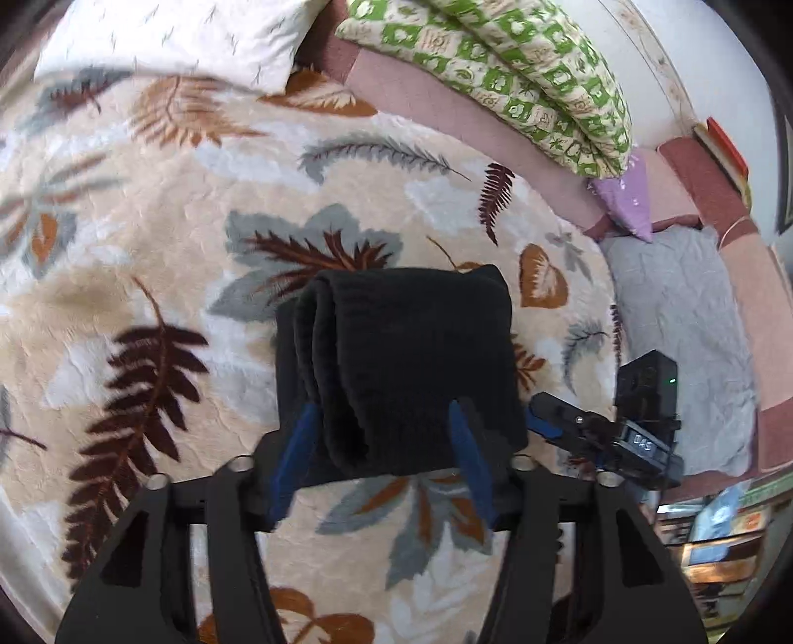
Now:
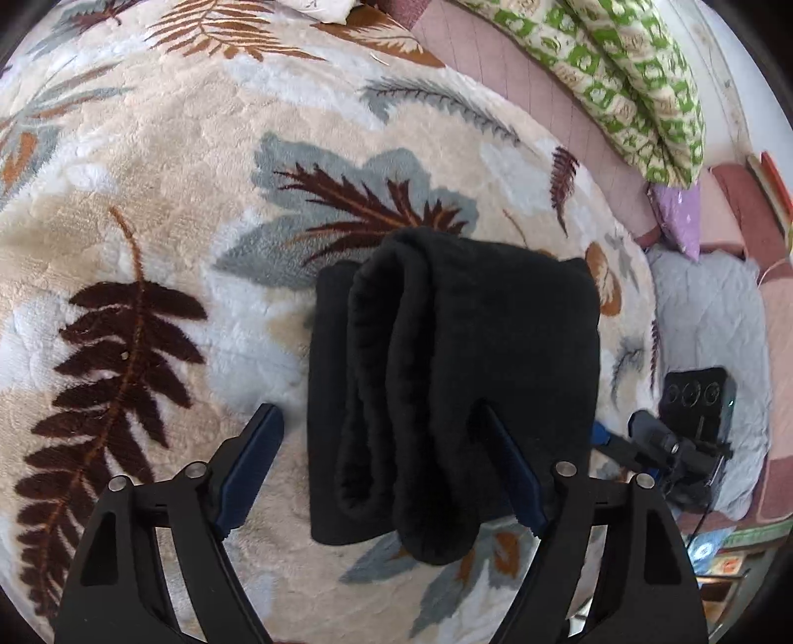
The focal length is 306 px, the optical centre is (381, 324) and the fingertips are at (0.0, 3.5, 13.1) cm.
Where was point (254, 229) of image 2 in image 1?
[231, 283]
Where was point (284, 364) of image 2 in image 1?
[260, 370]
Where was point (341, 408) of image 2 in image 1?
[295, 399]
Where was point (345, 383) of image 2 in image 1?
[296, 380]
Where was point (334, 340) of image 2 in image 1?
[289, 351]
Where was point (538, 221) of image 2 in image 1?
[465, 239]
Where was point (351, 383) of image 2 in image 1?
[300, 379]
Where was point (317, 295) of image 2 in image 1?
[278, 323]
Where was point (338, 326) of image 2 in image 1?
[290, 342]
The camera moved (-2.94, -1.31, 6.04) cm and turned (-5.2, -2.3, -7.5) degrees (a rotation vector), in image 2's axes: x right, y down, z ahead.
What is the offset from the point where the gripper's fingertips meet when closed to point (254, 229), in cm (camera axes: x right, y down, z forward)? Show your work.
Same point in image 1: (231, 283)
Lens distortion: too large to triangulate
Depth ≈ 12.2 cm
Right of the camera ≈ -5.6 cm
Down from the camera ≈ -4.2 cm
From the fingertips = (right, down, depth) - fingertips = (-5.6, -4.2, 12.2) - (0.0, 3.5, 13.1) = (-5.6, -7.7, -0.9) cm
Would closing now pinch that exact spot? no
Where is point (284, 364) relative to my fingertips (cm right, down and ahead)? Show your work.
Same point in image 1: (260, 370)
Lens distortion: small
With the camera's turn undone = (260, 370) rotated by (5.2, 2.3, 7.5) degrees = (272, 327)
Disparity in y = 327 - 364 = -37 px
Pixels from centre = 327 - 324 = 3 px
Depth = (focal length * move down - pixels from centre * move ahead) / disparity = (306 * (-1.31) - 3 * 6.04) / (-37) = (-400.86 - 18.12) / (-37) = -418.98 / (-37) = 11.3 cm
Right of the camera = (x - centre x) * depth / focal length = (284 - 381) * 11.3 / 306 = -3.6 cm
Down from the camera = (y - centre y) * depth / focal length = (364 - 324) * 11.3 / 306 = 1.5 cm
From the fingertips = (right, down, depth) - fingertips = (-3.6, 1.5, 11.3) - (0.0, 3.5, 13.1) = (-3.6, -2.0, -1.8) cm
Would closing now pinch that exact spot? no
